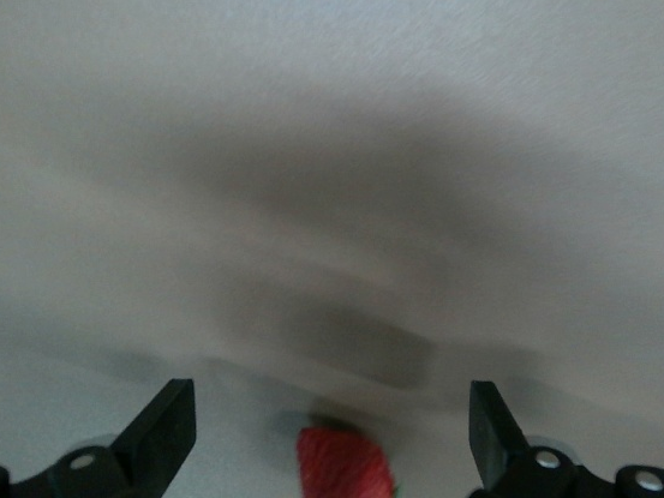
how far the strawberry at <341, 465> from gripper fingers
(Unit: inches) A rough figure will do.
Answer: Around 1 in, I'd say.
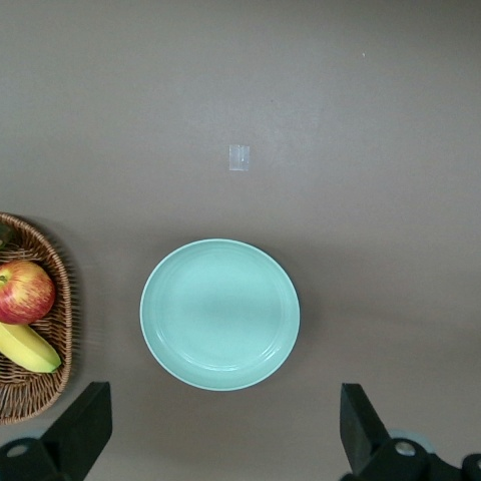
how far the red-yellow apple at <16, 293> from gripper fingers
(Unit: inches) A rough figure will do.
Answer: Around 15 in, I'd say.
